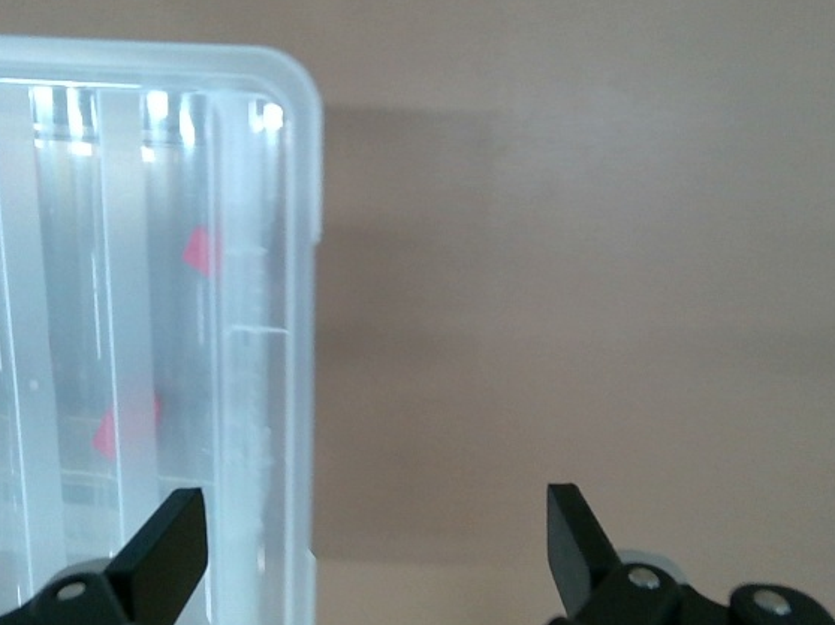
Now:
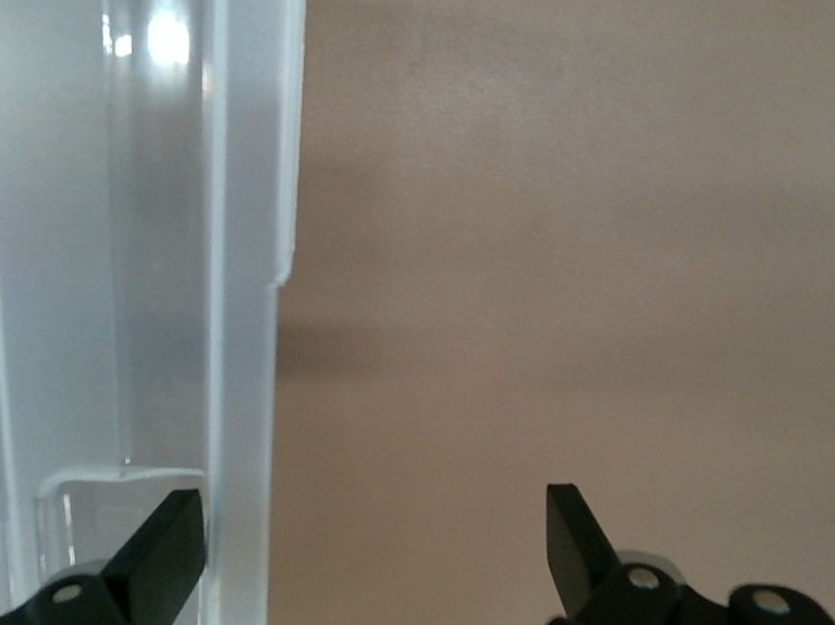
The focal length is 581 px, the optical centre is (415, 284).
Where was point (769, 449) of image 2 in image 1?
[767, 399]
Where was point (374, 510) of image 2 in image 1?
[484, 432]
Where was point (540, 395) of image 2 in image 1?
[594, 355]
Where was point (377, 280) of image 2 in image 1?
[485, 278]
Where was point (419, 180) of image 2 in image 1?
[510, 216]
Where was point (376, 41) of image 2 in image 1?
[483, 137]
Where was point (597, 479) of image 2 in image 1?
[638, 416]
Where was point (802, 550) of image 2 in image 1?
[804, 480]
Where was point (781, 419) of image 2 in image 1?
[774, 376]
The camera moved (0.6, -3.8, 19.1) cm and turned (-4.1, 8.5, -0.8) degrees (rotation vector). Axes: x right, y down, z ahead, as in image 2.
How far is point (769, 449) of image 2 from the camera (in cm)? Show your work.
Same point in image 1: (767, 399)
Lens distortion: small
Without the rotation = (767, 399) rotated by (4.1, -8.5, 0.8) degrees = (654, 353)
Parallax in x = 654 - 769 = -115 px
Pixels from centre = 654 - 415 = 239 px
Depth = (focal length · move right - pixels from centre · move ahead) / parallax = (581 · 0.6 - 239 · 19.1) / (-115) = (348.6 - 4564.9) / (-115) = -4216.3 / (-115) = 36.7 cm
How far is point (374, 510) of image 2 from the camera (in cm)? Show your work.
Same point in image 1: (484, 432)
Lens distortion: small
Without the rotation = (484, 432) rotated by (4.1, -8.5, 0.8) degrees = (395, 388)
Parallax in y = 388 - 510 = -122 px
Pixels from centre = 388 - 284 = 104 px
Depth = (focal length · move down - pixels from centre · move ahead) / parallax = (581 · (-3.8) - 104 · 19.1) / (-122) = (-2207.8 - 1986.4) / (-122) = -4194.2 / (-122) = 34.4 cm
